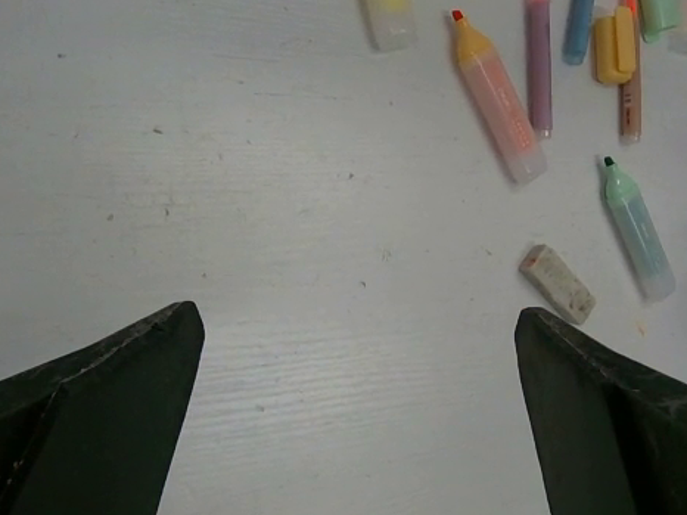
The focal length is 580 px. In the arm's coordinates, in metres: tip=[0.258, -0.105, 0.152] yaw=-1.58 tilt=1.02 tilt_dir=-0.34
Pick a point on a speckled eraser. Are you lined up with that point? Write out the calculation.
Speckled eraser: at (543, 269)
Going straight down, the gripper lands at: (230, 302)
Gap right in the picture: about 0.179 m
Gap up in the picture: about 0.018 m
Picture right, in the arm's axes = (cos(yaw), sin(yaw)) = (cos(-1.58), sin(-1.58)) = (-0.009, -1.000)
Picture up, in the arm's axes = (-sin(yaw), cos(yaw)) = (1.000, -0.009)
Move = gap right * picture right + gap up * picture up = 0.179 * (-0.009, -1.000) + 0.018 * (1.000, -0.009) = (0.016, -0.179) m
Target = tip + move = (0.258, -0.105) + (0.016, -0.179) = (0.274, -0.284) m
Length of the move = sqrt(0.016^2 + (-0.179)^2) = 0.180 m
Lined up (within 0.02 m)? 0.180 >= 0.02, so no
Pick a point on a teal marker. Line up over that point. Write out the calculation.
Teal marker: at (621, 192)
Going straight down, the gripper lands at: (230, 302)
Gap right in the picture: about 0.240 m
Gap up in the picture: about 0.067 m
Picture right, in the arm's axes = (cos(yaw), sin(yaw)) = (cos(-1.58), sin(-1.58)) = (-0.009, -1.000)
Picture up, in the arm's axes = (-sin(yaw), cos(yaw)) = (1.000, -0.009)
Move = gap right * picture right + gap up * picture up = 0.240 * (-0.009, -1.000) + 0.067 * (1.000, -0.009) = (0.065, -0.241) m
Target = tip + move = (0.258, -0.105) + (0.065, -0.241) = (0.323, -0.346) m
Length of the move = sqrt(0.065^2 + (-0.241)^2) = 0.250 m
Lined up to begin with (within 0.02 m)? 0.250 >= 0.02, so no
